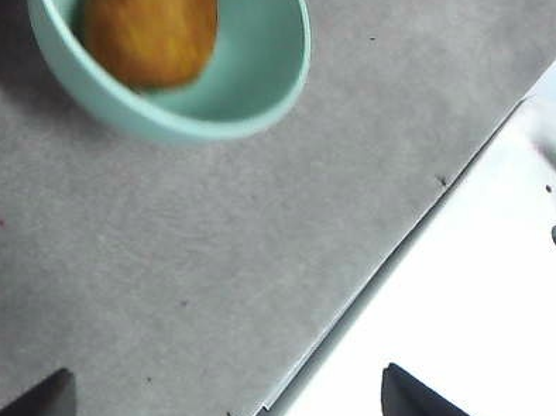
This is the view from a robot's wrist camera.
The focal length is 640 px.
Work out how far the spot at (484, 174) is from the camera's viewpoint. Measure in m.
roughly 0.46 meters
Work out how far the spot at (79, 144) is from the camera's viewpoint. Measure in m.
roughly 0.31 meters
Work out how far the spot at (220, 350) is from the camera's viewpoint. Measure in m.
roughly 0.31 meters
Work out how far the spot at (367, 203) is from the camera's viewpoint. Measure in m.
roughly 0.39 meters
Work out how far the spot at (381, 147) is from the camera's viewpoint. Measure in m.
roughly 0.42 meters
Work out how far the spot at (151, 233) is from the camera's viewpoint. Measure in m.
roughly 0.31 meters
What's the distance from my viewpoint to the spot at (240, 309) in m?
roughly 0.32 meters
